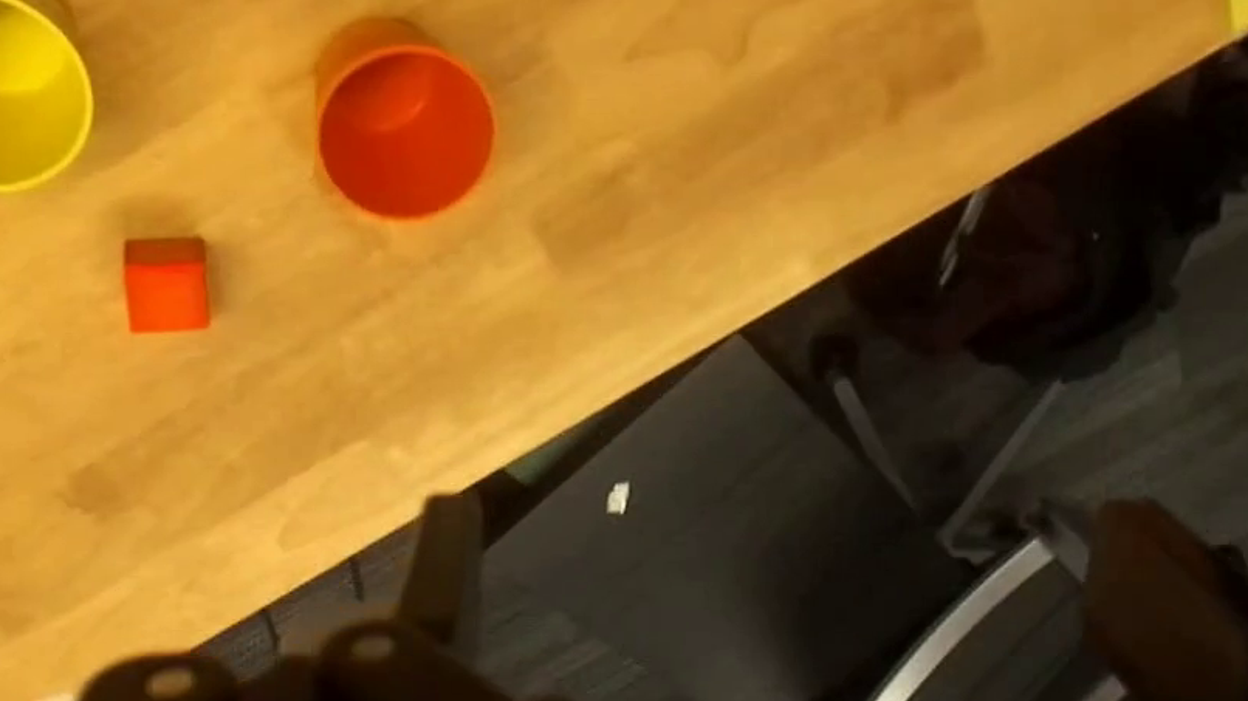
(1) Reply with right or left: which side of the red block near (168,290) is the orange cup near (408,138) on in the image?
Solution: Right
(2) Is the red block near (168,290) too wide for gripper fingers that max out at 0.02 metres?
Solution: Yes
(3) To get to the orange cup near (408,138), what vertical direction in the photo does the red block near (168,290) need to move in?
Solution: Up
